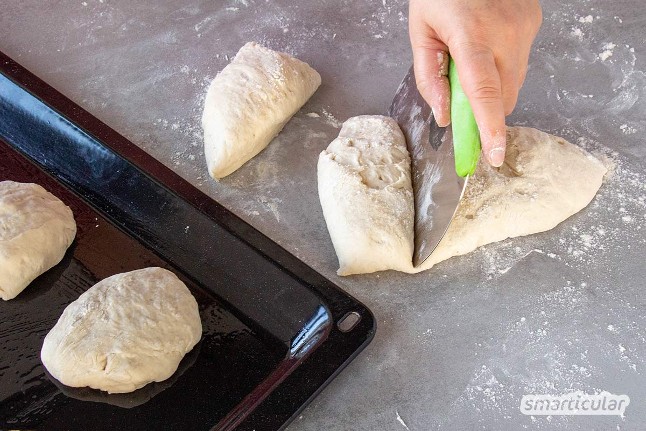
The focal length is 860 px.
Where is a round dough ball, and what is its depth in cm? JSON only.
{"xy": [123, 332], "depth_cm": 58.1}
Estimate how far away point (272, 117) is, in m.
0.702
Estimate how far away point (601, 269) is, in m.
0.647
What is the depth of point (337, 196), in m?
0.649
